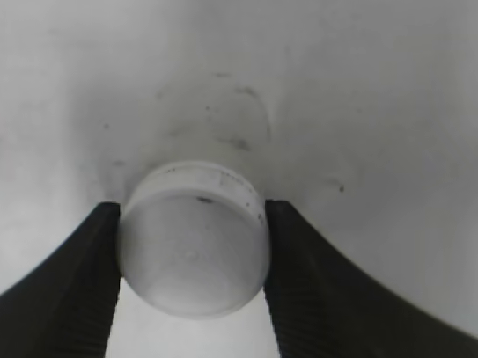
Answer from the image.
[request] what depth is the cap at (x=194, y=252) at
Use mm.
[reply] 103 mm
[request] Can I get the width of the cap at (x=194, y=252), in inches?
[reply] 1.4 in
